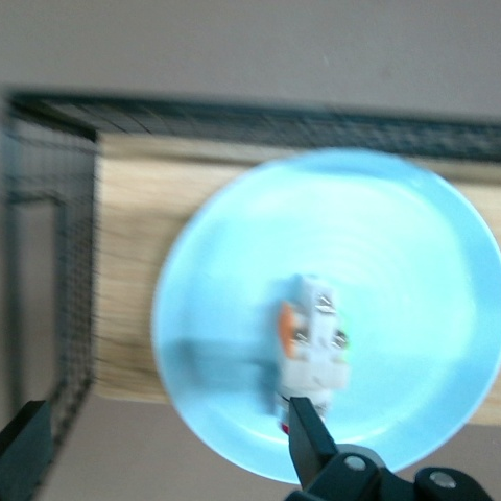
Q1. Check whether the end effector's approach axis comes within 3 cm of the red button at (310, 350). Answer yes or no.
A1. No.

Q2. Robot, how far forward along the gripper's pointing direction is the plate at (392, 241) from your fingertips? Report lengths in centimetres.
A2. 5.9 cm.

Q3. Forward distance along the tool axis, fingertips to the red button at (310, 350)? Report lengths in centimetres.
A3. 3.0 cm.

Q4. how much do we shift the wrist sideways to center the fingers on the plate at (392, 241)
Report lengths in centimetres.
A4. Right by 11.6 cm.

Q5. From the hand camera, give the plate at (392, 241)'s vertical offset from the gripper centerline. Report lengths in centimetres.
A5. Up by 6.5 cm.

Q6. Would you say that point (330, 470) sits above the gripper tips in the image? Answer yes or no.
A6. No.

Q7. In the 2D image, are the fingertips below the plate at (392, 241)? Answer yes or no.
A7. Yes.

